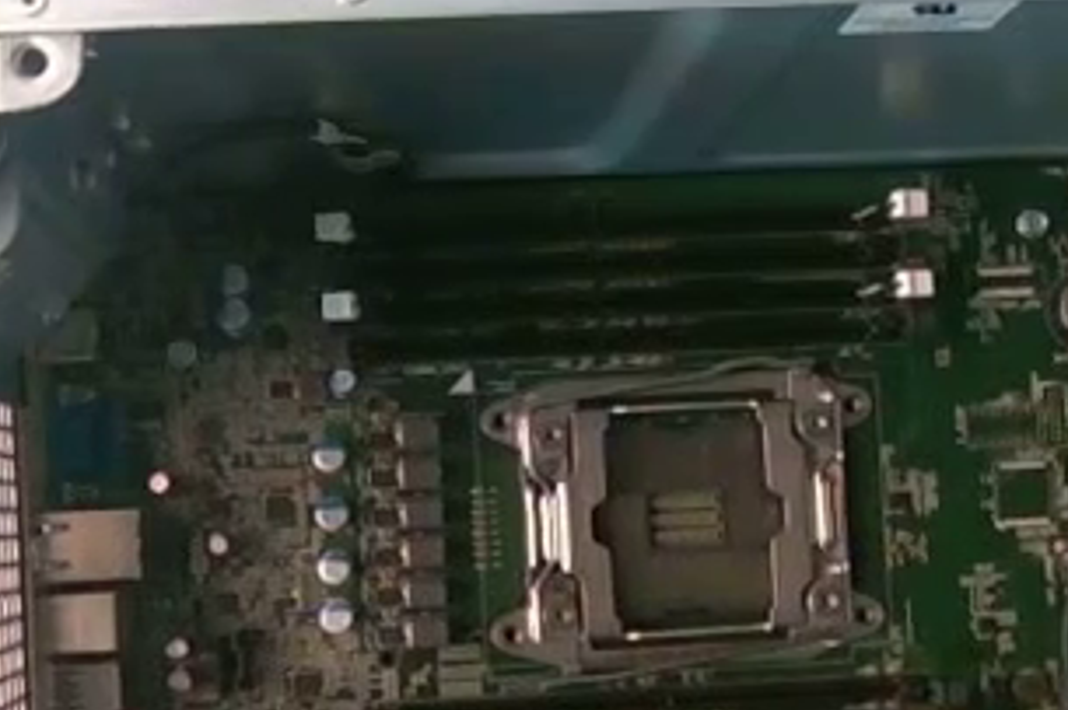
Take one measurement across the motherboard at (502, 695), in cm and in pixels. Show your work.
Real size ≈ 26.0 cm
Endpoints: (48, 698), (1053, 692)
Apparent size = √((1053 - 48)² + (698 - 692)²) = 1005 px
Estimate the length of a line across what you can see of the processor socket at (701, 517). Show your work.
Real size ≈ 8.4 cm
Endpoints: (526, 530), (843, 507)
Apparent size = √((843 - 526)² + (530 - 507)²) = 318 px
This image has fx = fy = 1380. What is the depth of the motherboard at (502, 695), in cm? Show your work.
Depth = focal length × real size / apparent size = 1380 × 26.0 / 1005 = 35.7 cm
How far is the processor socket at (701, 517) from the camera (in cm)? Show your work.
Depth = focal length × real size / apparent size = 1380 × 8.4 / 318 = 36.5 cm
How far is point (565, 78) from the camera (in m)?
0.29
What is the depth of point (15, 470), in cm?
32.3
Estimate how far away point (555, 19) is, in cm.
25.1
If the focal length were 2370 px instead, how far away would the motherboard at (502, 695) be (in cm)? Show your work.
Depth = focal length × real size / apparent size = 2370 × 26.0 / 1005 = 61.3 cm
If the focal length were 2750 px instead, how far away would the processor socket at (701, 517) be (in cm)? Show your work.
Depth = focal length × real size / apparent size = 2750 × 8.4 / 318 = 72.6 cm
